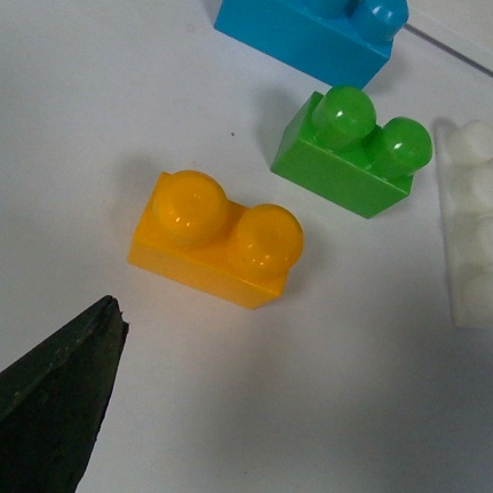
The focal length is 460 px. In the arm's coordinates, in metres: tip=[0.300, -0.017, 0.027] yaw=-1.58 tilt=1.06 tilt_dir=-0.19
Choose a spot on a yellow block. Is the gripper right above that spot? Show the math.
Yellow block: pixel (216, 239)
Spot straight below the gripper: (198, 393)
Gap right in the picture ≈ -0.008 m (measured parallel to the ground, though from here the point appears right of the landing spot)
Gap up in the picture ≈ 0.048 m
Picture right, in the arm's axes = (cos(yaw), sin(yaw)) = (cos(-1.58), sin(-1.58)) = (-0.009, -1.000)
Picture up, in the arm's axes = (-sin(yaw), cos(yaw)) = (1.000, -0.009)
Move = gap right × picture right + gap up × picture up = -0.008 × (-0.009, -1.000) + 0.048 × (1.000, -0.009) = (0.048, 0.008) m
Target = tip + move = (0.300, -0.017) + (0.048, 0.008) = (0.348, -0.009) m
Distance to move = √(0.048² + 0.008²) = 0.049 m
Lined up (within 0.02 m)? 0.049 ≥ 0.02, so no
